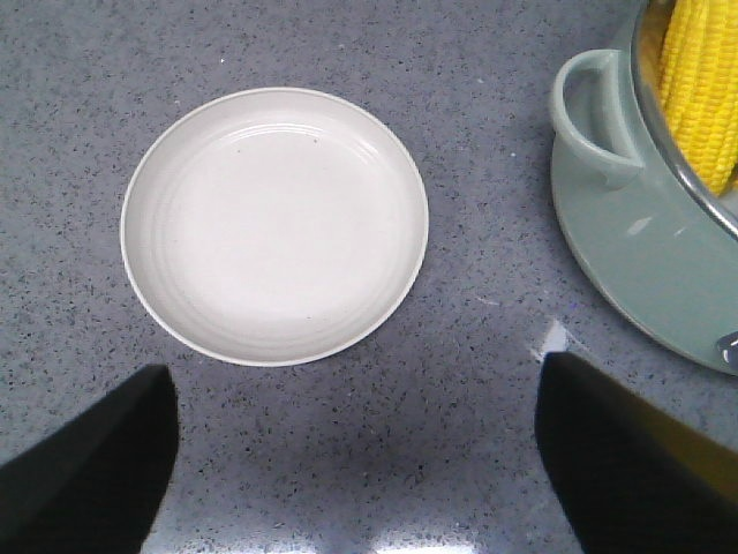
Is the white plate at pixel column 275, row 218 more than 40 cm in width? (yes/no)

No

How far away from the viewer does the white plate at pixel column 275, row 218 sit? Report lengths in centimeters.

38.5 cm.

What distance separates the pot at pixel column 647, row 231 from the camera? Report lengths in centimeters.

The camera is 29.2 cm from the pot at pixel column 647, row 231.

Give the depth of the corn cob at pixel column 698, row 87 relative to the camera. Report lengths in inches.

About 11.6 in.

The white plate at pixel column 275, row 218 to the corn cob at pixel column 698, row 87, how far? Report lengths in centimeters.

Roughly 25.3 cm.

